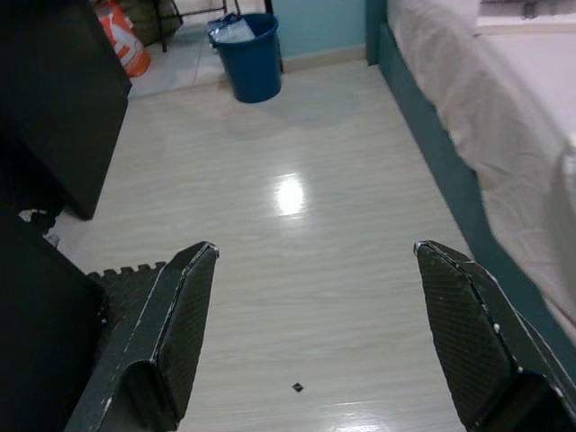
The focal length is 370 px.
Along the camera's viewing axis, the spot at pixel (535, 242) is 64.2 cm out.
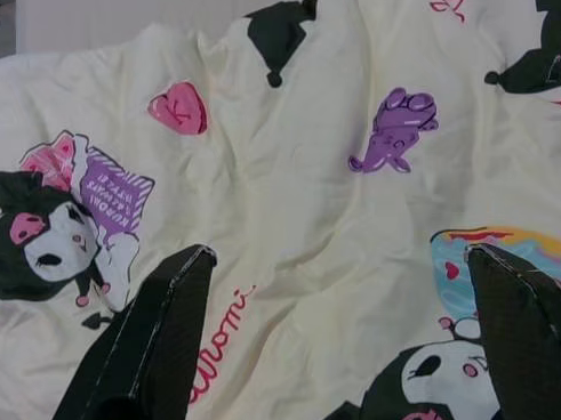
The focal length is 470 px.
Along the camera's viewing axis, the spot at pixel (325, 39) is 55.4 cm out.
